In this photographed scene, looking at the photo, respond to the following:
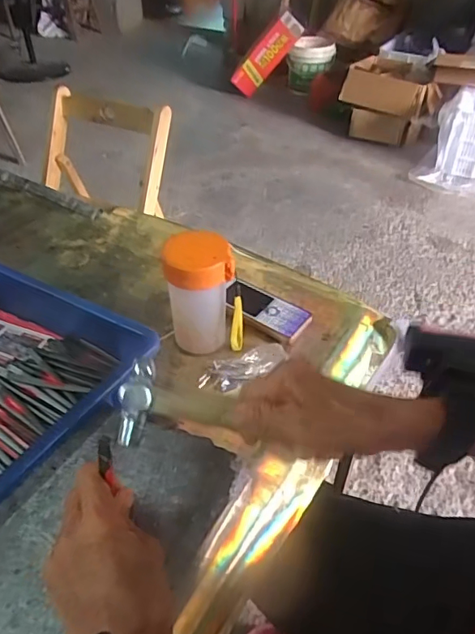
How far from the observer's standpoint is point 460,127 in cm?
188.6

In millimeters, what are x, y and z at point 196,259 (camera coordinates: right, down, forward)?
(-41, -57, 489)

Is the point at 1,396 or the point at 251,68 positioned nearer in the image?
the point at 1,396

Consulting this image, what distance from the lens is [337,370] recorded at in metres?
0.565

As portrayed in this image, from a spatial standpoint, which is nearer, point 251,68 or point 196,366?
point 196,366

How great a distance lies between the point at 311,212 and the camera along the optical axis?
1.893 meters

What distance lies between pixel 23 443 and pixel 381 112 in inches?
90.56

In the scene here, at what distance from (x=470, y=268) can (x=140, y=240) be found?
123.7 cm

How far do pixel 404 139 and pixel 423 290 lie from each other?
1.220 metres

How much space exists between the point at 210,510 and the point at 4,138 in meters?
2.059

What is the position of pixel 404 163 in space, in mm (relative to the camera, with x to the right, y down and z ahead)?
(728, -671, 2154)

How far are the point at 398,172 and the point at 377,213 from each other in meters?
0.359

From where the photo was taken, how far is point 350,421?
0.300 m

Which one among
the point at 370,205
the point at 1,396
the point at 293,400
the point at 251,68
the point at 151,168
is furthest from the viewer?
the point at 251,68

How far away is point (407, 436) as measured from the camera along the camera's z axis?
0.984 feet

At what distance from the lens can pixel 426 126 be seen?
2354mm

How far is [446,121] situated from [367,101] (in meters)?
0.401

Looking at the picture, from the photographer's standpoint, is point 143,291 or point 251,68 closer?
point 143,291

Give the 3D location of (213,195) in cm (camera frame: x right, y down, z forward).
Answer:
(-9.4, -47.7, 194.0)

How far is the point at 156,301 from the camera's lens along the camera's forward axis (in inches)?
25.10

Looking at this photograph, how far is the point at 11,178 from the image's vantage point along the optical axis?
0.858 metres

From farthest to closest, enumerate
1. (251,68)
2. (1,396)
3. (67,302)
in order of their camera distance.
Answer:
(251,68), (67,302), (1,396)

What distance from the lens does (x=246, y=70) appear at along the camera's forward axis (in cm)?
267.1
